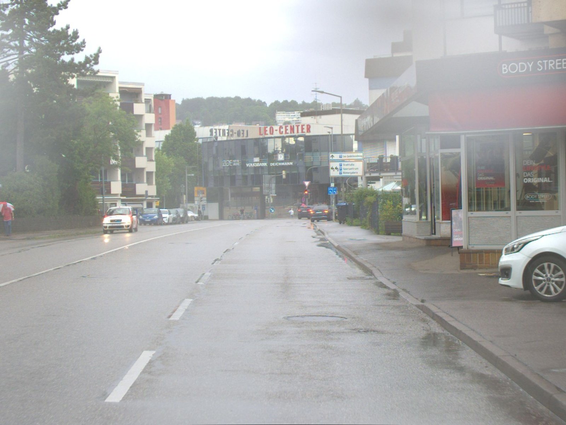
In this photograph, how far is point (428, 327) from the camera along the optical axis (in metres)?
14.0

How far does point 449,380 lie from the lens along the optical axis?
391 inches

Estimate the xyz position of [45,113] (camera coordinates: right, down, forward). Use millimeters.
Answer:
(-13390, -5519, 68435)

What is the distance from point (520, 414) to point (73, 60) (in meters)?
62.6

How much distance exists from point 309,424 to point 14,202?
50.1 m

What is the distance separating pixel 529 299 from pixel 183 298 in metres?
5.05

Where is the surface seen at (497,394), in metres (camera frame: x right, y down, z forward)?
(1.66, 1.40, 9.38)

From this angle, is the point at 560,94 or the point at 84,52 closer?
the point at 560,94

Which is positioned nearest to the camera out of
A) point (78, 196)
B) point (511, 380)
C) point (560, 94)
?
point (511, 380)

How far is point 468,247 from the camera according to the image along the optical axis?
2616 cm

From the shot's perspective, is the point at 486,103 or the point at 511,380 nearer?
the point at 511,380

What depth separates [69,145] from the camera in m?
72.5

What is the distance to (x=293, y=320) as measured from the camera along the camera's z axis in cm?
1511

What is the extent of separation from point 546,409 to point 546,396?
0.10 metres

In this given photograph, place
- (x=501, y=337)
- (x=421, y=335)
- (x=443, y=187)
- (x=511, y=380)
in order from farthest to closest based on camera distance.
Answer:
(x=443, y=187) > (x=421, y=335) > (x=501, y=337) > (x=511, y=380)

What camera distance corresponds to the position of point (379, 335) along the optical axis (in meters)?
13.4

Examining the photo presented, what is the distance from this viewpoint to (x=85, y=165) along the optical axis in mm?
72357

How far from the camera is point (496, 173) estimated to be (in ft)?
74.0

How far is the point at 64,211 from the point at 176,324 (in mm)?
56913

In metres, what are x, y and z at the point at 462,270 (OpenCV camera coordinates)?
(3.41, 1.10, 23.06)

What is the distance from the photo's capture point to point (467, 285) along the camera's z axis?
19.5 meters

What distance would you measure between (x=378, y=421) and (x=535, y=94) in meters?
13.5

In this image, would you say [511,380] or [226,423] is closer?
[226,423]
